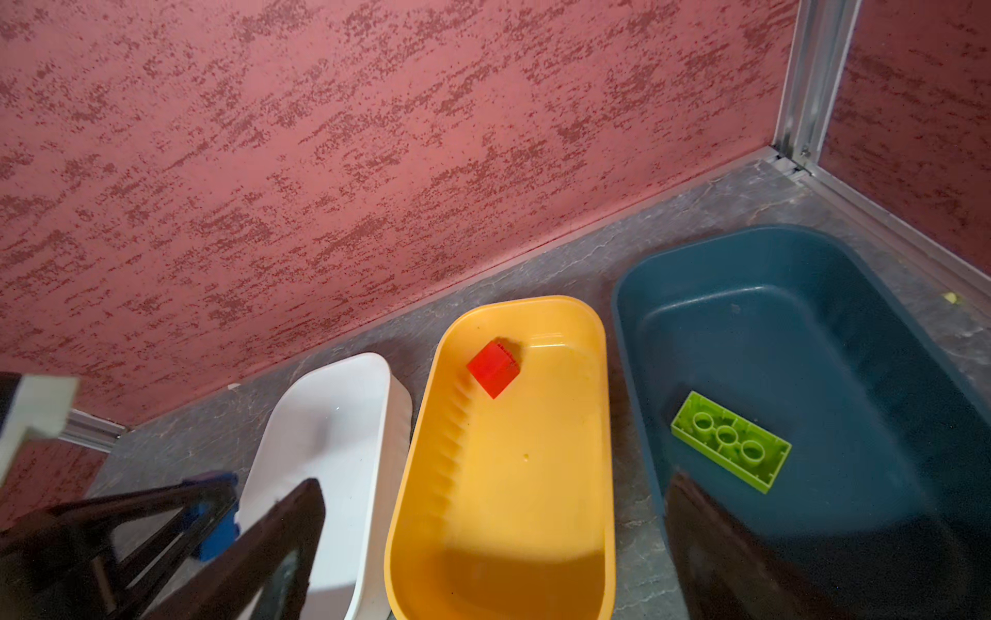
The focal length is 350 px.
1. To place the teal container located at (804, 349) at the yellow-orange container located at (510, 483), which direction across the image would it travel, left or right?
left
2. The location of the lime green lego located at (731, 439): how do I move the yellow-orange container located at (510, 483) there, using the camera's left/right, up/down and forward/back?
right 15.4 centimeters / up 5.8 centimeters / back 6.0 centimeters
3. Using the teal container located at (804, 349) as the anchor, which vertical direction in the image is the yellow-orange container located at (510, 483)? Answer up or down.
down
